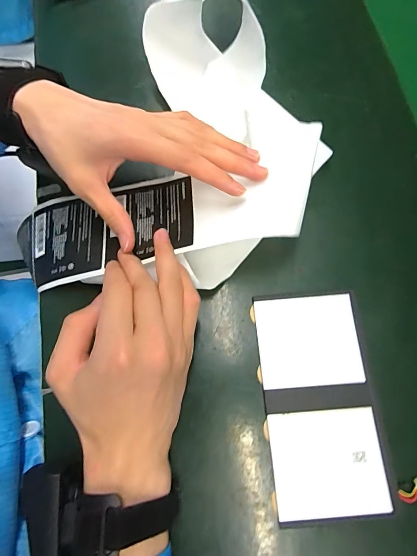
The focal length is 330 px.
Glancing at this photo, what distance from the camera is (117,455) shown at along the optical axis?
0.206m

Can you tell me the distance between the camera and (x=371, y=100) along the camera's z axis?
1.127 feet

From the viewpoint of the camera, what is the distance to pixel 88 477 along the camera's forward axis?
0.682 ft

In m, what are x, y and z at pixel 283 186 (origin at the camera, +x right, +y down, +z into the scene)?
(0.060, -0.073, 0.266)

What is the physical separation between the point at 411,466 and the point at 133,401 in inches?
8.48

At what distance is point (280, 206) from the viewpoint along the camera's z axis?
0.260m

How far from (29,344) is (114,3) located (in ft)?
1.372

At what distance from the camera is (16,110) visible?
24.7 cm

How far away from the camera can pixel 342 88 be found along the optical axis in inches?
14.01

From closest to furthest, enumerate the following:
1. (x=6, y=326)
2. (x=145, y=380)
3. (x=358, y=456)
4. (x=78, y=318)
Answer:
(x=145, y=380) < (x=78, y=318) < (x=358, y=456) < (x=6, y=326)

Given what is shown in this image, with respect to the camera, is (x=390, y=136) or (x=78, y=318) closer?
(x=78, y=318)

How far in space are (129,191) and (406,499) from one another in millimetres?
332

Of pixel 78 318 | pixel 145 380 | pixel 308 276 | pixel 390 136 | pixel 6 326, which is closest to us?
pixel 145 380

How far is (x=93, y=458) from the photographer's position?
21.2cm

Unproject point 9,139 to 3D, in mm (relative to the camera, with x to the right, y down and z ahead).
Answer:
(-160, -111, 272)

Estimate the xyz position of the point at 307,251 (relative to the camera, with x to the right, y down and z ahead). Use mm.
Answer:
(91, -24, 303)

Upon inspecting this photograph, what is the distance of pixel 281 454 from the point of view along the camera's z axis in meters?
0.249

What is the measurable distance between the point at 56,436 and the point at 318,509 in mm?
202

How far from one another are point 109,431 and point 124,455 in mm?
18

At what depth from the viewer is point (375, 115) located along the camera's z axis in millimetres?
339

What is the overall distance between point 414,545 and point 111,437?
0.229 metres

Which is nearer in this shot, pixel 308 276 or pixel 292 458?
pixel 292 458

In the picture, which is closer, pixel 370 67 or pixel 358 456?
pixel 358 456
